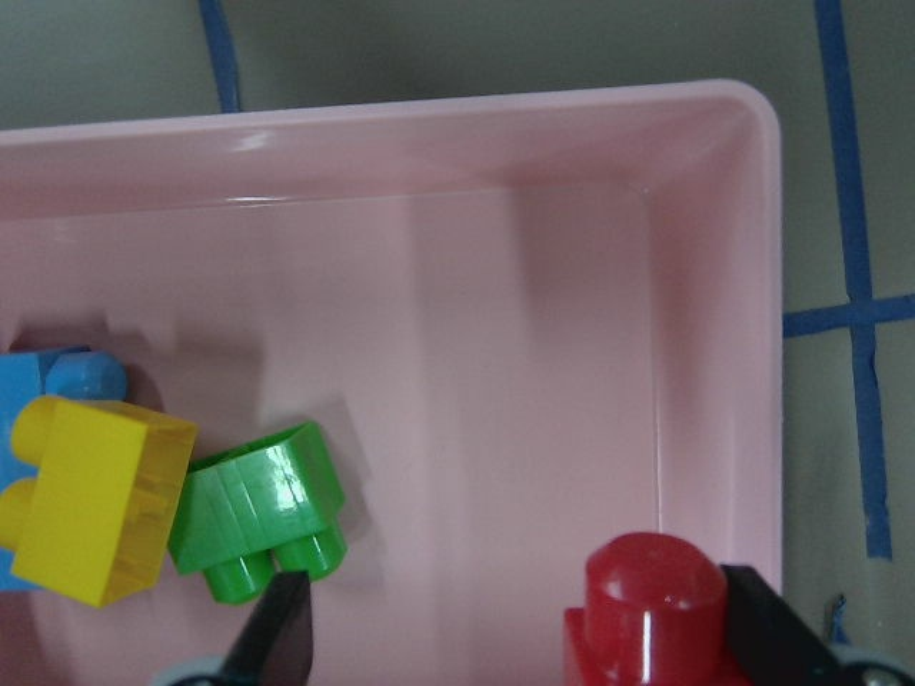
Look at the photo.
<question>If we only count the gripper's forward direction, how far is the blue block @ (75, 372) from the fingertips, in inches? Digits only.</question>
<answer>3.8</answer>
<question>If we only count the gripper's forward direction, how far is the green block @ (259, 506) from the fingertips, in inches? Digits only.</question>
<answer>3.5</answer>
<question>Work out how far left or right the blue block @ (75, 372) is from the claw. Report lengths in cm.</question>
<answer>left 16.1</answer>
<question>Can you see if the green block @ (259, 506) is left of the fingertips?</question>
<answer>Yes</answer>
